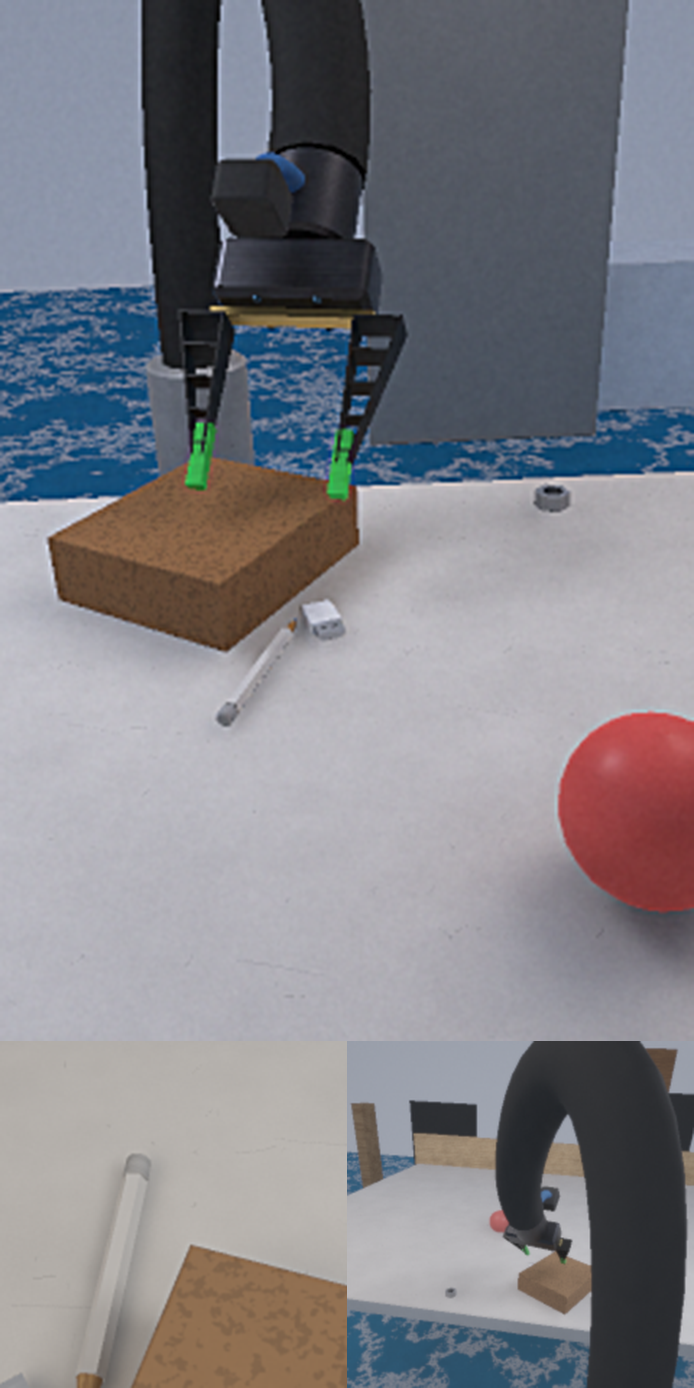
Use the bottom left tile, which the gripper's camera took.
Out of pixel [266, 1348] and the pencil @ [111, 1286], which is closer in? pixel [266, 1348]
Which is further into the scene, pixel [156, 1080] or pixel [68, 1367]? pixel [156, 1080]
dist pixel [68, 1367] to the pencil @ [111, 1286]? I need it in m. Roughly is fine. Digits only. 0.02
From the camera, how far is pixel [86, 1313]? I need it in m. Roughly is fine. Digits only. 0.22
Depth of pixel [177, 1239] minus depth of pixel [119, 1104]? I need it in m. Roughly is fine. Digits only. -0.03
